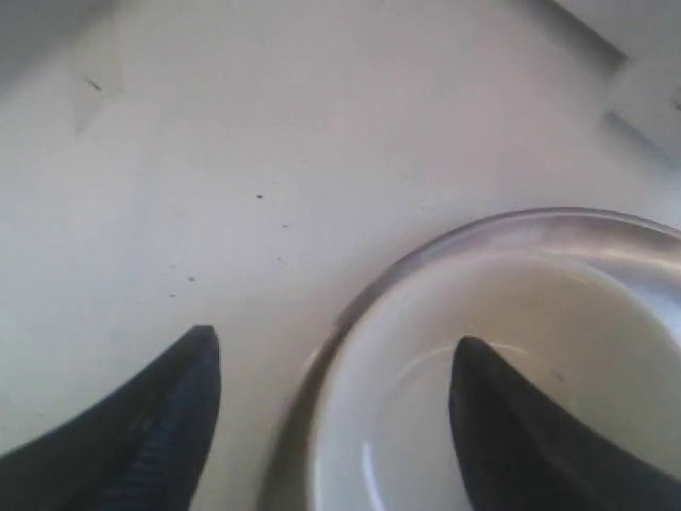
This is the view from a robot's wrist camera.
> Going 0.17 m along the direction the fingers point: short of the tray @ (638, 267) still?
no
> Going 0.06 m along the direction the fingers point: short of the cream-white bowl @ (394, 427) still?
no
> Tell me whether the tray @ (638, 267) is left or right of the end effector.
right
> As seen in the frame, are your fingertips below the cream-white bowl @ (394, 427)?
no
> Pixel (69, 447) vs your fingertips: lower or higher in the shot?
lower
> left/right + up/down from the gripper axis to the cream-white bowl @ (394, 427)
20 mm to the right / 57 mm down
